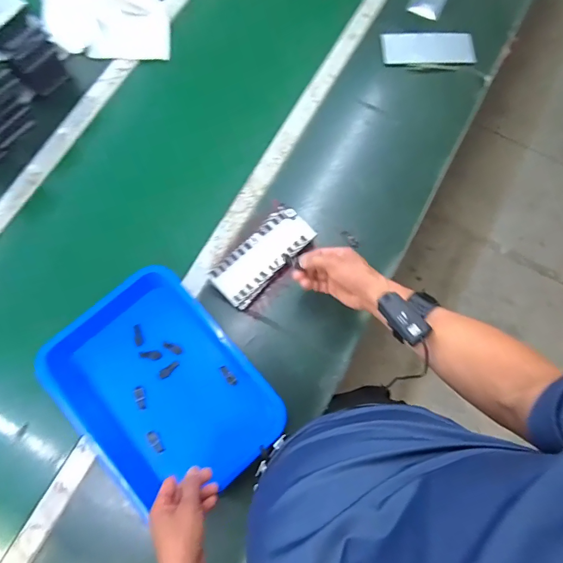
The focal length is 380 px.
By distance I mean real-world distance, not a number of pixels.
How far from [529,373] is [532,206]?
4.697 feet

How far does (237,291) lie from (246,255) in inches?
2.67

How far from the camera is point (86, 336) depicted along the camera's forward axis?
0.64 meters

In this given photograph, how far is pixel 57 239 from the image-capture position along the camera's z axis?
2.436 feet

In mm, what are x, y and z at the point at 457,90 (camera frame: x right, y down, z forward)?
(387, -420, 829)

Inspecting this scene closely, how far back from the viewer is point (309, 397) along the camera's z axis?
0.65 m

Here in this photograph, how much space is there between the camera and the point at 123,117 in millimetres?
835

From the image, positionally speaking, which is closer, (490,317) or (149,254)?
(149,254)

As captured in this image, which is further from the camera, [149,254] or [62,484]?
[149,254]

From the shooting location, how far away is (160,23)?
2.733 feet

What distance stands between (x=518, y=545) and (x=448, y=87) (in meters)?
0.88

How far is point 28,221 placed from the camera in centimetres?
71.0

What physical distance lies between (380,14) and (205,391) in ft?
2.92

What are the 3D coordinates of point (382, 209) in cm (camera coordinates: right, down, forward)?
(27.1, -19.2, 100.9)

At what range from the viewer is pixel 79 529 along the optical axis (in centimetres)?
59.8

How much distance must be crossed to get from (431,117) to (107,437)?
0.92 meters

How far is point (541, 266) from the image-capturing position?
161.2 centimetres

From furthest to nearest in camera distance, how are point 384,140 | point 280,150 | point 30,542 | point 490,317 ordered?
point 490,317 → point 384,140 → point 280,150 → point 30,542

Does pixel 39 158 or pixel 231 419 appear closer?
pixel 231 419

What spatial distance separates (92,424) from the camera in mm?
614

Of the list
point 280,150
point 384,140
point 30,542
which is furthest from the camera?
point 384,140

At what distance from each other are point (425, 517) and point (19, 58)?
95.4 centimetres

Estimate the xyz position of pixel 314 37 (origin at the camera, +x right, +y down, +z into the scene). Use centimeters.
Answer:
(9.5, -70.1, 109.2)
